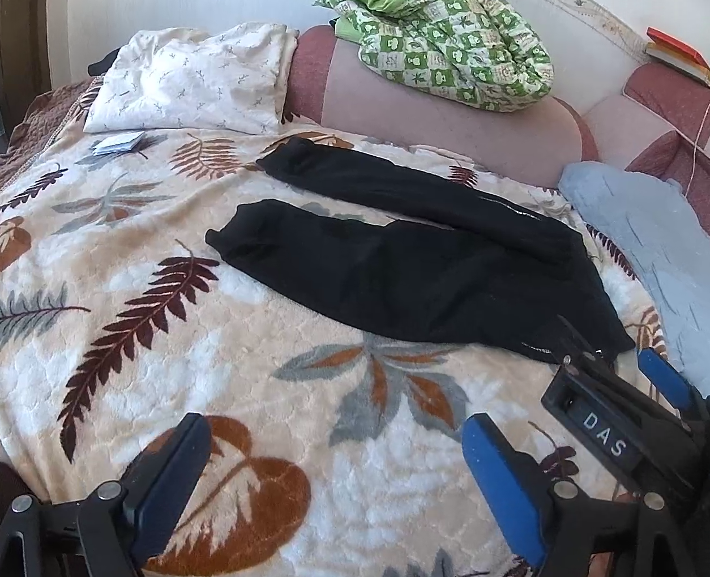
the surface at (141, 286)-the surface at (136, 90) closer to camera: The surface at (141, 286).
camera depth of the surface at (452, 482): 22.2 cm.
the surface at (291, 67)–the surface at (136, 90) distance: 31.8 cm.
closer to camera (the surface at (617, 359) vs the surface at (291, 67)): The surface at (617, 359).
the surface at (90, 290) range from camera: 24.8 cm.
